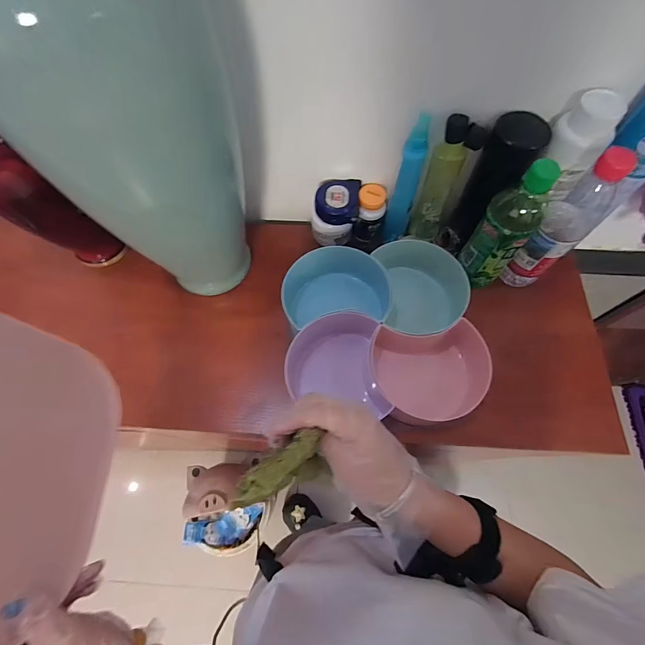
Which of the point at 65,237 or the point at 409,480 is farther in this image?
the point at 65,237

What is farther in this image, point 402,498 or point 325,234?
point 325,234

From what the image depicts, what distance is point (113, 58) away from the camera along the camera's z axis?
265mm

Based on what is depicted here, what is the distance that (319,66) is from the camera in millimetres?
467

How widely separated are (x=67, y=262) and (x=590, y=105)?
29.91 inches

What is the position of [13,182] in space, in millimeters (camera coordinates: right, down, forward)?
(-370, -167, 415)

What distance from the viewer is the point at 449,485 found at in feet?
4.377

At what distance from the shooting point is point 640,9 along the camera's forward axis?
361 mm

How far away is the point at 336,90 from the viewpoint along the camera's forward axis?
486 mm

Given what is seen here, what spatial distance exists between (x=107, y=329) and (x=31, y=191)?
0.237 meters

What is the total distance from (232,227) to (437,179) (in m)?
0.288

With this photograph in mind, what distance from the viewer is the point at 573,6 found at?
40.4cm

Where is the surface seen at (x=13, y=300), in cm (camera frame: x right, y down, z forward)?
(-49.2, -3.5, 55.4)

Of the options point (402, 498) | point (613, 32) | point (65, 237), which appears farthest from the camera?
point (65, 237)

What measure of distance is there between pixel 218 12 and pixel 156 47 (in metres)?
0.061

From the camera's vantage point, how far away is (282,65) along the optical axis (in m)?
0.454

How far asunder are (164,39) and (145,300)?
1.359 feet

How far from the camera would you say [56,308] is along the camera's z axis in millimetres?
572

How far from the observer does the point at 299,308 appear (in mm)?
532

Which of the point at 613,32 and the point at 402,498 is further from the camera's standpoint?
the point at 613,32

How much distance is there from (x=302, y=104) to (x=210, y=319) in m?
0.343

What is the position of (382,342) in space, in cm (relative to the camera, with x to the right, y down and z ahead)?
(9.1, 3.0, 52.5)

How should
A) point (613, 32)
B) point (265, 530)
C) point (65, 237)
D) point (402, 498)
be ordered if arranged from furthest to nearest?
point (265, 530) → point (65, 237) → point (613, 32) → point (402, 498)
